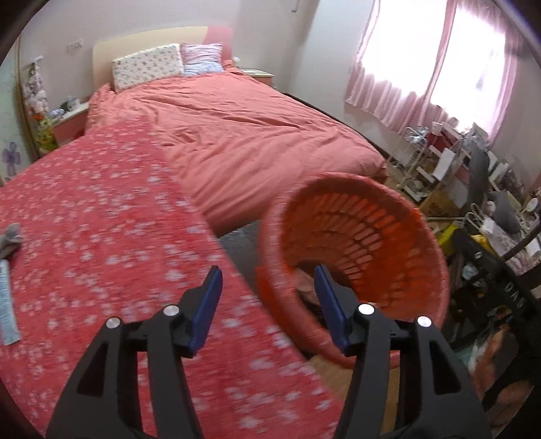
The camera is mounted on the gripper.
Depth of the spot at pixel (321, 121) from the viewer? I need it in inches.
42.1 in or so.
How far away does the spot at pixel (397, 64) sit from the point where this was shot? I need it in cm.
The camera is 137.8 cm from the spot at pixel (397, 64).
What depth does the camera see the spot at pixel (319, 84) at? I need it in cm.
228.3 cm.
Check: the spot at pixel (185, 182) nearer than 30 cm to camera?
no
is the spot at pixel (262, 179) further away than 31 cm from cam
yes
